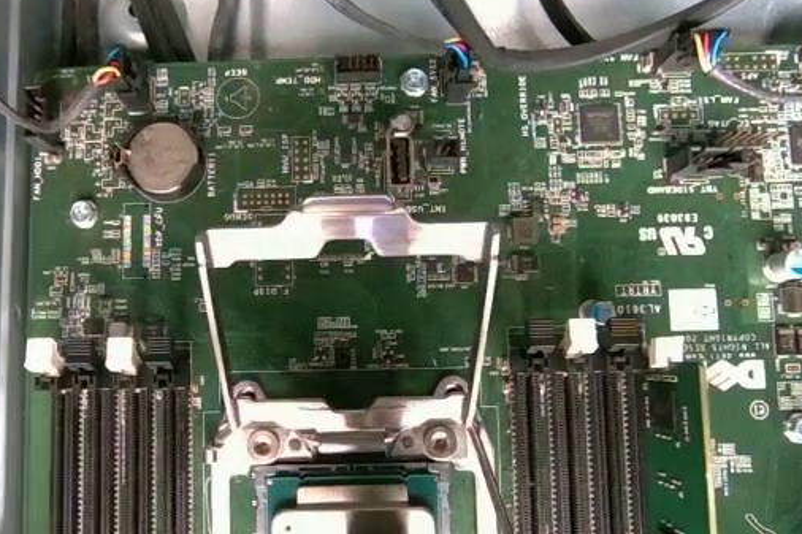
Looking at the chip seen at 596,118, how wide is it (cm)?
1
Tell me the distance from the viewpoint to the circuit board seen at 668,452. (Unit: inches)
6
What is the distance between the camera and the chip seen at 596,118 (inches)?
7
